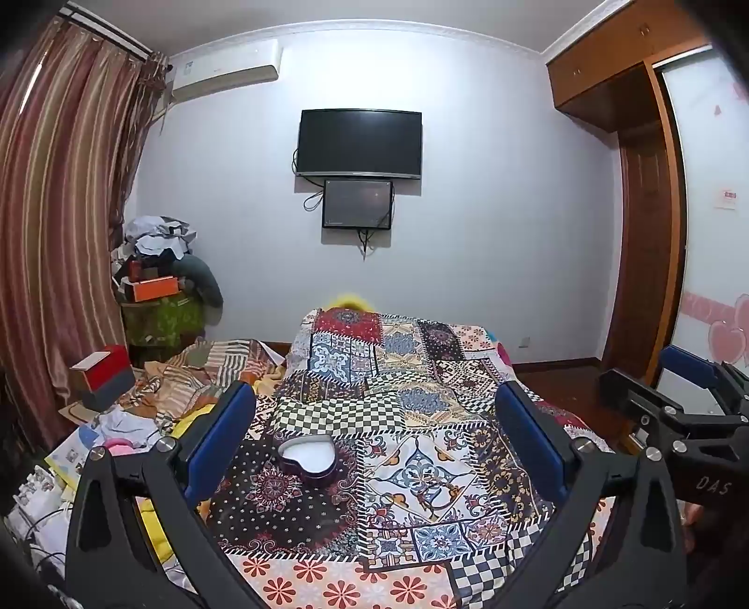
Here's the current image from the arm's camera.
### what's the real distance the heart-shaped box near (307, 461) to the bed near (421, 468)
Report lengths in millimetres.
189

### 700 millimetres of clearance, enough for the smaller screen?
yes

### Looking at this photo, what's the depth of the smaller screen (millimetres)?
1577

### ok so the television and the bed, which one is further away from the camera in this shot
television

